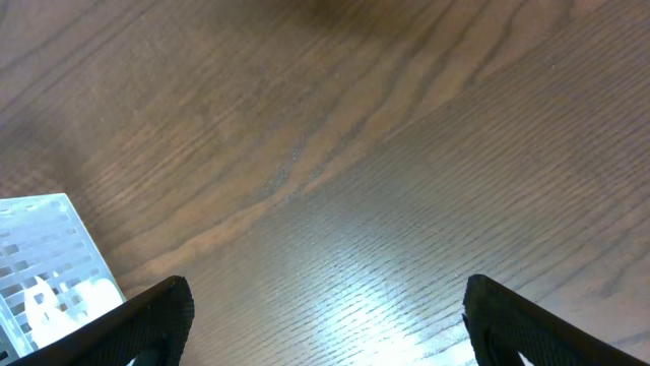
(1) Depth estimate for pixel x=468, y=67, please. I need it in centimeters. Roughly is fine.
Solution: Roughly 23 centimeters.
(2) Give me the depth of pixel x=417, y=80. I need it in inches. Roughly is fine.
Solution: Roughly 9 inches.
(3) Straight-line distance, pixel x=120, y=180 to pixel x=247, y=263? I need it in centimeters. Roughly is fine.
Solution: Roughly 13 centimeters.
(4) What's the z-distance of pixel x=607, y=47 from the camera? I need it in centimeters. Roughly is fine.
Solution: Roughly 21 centimeters.
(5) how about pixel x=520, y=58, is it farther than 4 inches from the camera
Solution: Yep.
